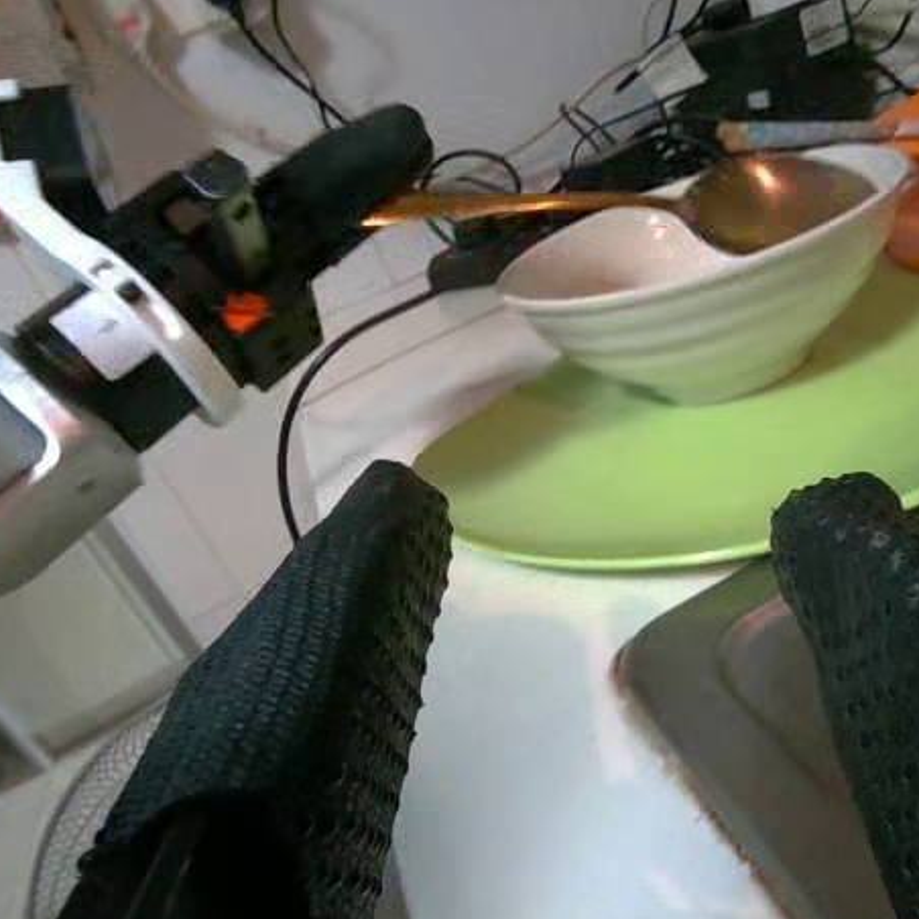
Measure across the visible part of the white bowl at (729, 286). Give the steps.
Real span: about 11.6 cm
Endpoints: (547, 339), (883, 242)
Apparent span = sqrt((883 - 547)^2 + (339 - 242)^2) = 350 px
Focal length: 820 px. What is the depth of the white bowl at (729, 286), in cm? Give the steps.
Distance from the camera = focal length * real span / apparent span = 820 * 11.6 / 350 = 27.2 cm
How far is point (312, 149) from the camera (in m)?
0.265
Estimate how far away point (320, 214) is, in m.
0.258
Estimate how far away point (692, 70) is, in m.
0.678
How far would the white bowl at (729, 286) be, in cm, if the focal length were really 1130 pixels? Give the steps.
Distance from the camera = focal length * real span / apparent span = 1130 * 11.6 / 350 = 37.5 cm
